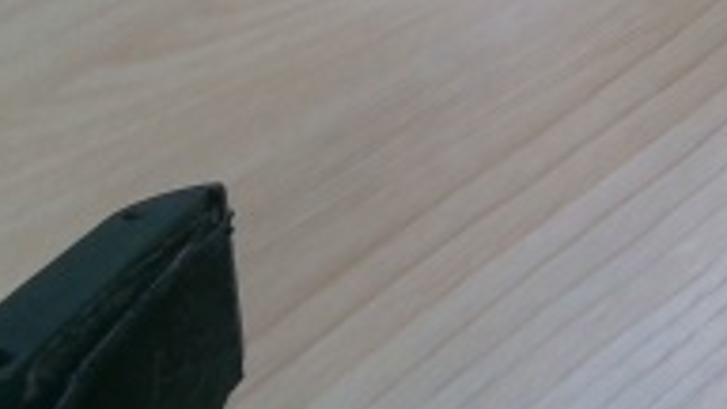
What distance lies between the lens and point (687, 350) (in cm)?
17.5

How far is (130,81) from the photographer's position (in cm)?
25.0

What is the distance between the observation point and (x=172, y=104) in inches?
9.54

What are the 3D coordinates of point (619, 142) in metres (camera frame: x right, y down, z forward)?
(0.067, -0.016, 0.207)

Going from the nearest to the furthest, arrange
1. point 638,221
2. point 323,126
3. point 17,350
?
point 17,350 → point 638,221 → point 323,126

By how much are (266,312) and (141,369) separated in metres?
0.126

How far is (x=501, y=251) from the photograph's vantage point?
19.8 cm

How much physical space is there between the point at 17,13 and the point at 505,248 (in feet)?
0.570

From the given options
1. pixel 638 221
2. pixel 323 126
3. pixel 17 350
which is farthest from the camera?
pixel 323 126

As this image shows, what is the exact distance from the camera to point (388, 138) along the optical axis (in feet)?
0.728

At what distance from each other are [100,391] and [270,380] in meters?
0.125

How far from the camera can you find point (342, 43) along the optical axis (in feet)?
0.797

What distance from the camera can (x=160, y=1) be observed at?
0.266 meters

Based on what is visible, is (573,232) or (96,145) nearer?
(573,232)

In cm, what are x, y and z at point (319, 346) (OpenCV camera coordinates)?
(-0.9, 3.2, 19.5)

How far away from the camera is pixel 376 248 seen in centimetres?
20.5

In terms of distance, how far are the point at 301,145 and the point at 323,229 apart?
0.090 feet

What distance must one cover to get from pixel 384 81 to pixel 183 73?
0.192 feet

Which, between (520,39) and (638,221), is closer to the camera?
(638,221)

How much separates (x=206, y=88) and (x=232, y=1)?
34 millimetres

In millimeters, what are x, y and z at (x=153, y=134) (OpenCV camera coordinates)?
(-56, -19, 237)

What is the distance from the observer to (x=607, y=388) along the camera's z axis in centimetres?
17.5

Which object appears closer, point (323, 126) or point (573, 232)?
point (573, 232)
